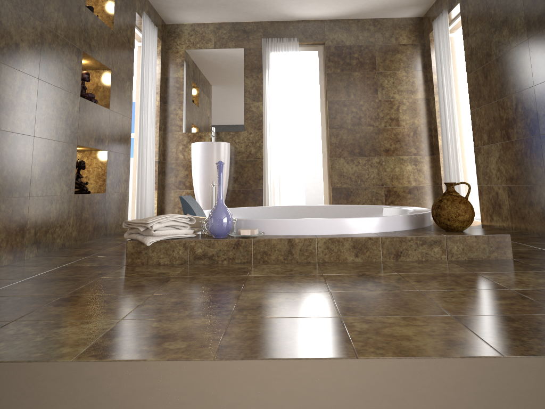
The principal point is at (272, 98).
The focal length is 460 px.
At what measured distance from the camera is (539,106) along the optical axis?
3277 mm

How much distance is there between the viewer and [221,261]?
2.39m

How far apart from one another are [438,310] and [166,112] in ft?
15.7

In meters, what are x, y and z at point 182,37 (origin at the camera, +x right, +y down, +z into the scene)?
(-1.17, -0.79, 5.99)

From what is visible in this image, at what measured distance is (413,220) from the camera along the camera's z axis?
2.76 meters

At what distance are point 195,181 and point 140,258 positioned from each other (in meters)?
2.89

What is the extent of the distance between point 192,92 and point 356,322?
4737 mm

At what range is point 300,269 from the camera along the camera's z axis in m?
2.18

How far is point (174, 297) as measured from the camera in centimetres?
168

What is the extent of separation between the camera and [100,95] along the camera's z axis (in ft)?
13.2

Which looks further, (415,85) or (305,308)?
(415,85)

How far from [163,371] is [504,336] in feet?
2.82

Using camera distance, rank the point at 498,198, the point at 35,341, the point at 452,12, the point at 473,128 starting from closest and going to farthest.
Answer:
the point at 35,341 < the point at 498,198 < the point at 473,128 < the point at 452,12

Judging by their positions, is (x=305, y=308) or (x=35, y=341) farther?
(x=305, y=308)

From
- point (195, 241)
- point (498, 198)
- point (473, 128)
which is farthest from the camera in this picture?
point (473, 128)

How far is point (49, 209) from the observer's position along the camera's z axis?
9.65 ft

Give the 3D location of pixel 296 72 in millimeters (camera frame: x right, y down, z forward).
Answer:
(300, -335, 5823)

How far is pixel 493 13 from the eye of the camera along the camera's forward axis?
13.0ft

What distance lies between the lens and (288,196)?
218 inches

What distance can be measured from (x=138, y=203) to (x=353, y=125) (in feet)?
8.86

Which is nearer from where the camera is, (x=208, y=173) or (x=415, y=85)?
(x=208, y=173)

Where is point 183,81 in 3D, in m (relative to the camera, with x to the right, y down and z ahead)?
(-1.13, -0.22, 5.88)

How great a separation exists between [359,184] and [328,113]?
37.2 inches
